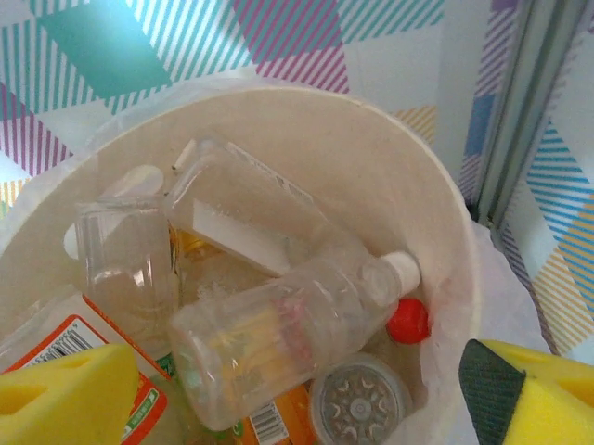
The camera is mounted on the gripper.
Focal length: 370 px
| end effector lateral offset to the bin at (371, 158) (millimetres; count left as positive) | -49 |
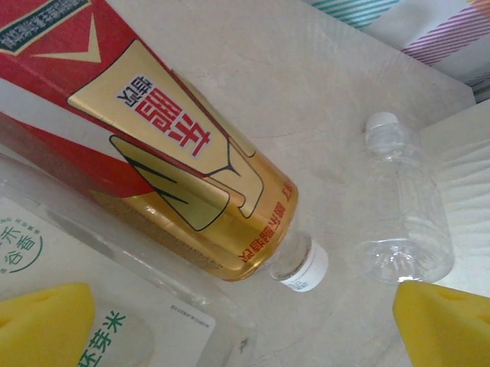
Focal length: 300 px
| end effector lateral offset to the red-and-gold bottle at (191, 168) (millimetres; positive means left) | +19 |
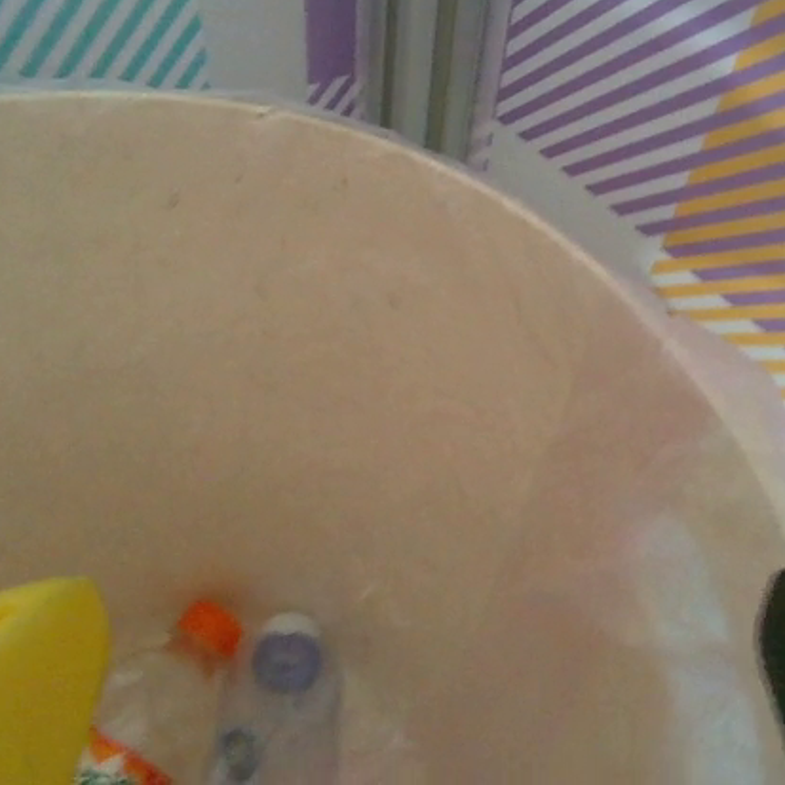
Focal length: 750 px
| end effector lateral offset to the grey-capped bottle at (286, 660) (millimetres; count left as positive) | +70 |
